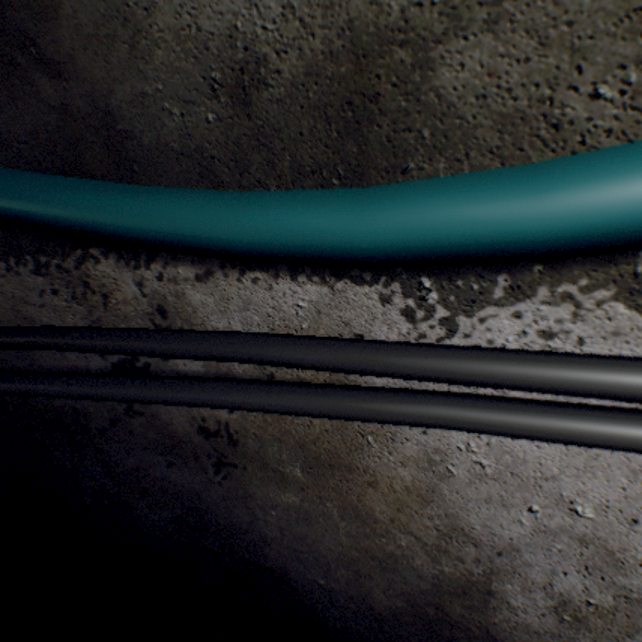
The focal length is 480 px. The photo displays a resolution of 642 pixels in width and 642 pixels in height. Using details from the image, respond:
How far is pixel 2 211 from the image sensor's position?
0.99m

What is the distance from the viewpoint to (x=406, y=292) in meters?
0.88

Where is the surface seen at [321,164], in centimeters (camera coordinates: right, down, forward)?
(0, -27, 82)

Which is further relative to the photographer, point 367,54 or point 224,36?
point 224,36

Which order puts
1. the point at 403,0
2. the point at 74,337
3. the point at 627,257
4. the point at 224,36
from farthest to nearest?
the point at 74,337 > the point at 224,36 > the point at 627,257 > the point at 403,0

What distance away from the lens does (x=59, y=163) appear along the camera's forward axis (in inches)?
42.4

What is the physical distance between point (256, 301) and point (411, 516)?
0.64 m

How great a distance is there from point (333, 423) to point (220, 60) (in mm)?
776

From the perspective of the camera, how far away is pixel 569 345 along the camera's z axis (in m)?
0.80

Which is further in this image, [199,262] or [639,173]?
[199,262]

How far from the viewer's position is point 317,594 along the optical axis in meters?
1.51

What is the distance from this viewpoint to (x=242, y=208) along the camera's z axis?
2.56 feet

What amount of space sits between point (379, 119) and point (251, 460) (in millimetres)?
959

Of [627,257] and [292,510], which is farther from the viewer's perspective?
[292,510]

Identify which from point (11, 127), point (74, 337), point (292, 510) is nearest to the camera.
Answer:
point (11, 127)

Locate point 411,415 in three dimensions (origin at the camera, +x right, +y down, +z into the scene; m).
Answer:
(0.16, 0.17, 0.86)

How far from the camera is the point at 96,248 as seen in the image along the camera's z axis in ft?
3.85

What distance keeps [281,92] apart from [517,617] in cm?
127

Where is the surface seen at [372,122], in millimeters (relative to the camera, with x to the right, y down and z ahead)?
(79, -311, 750)

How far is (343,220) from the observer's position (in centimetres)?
70

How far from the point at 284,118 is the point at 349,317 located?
39 cm

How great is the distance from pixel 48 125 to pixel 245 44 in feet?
1.78

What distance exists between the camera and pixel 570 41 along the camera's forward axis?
60 cm
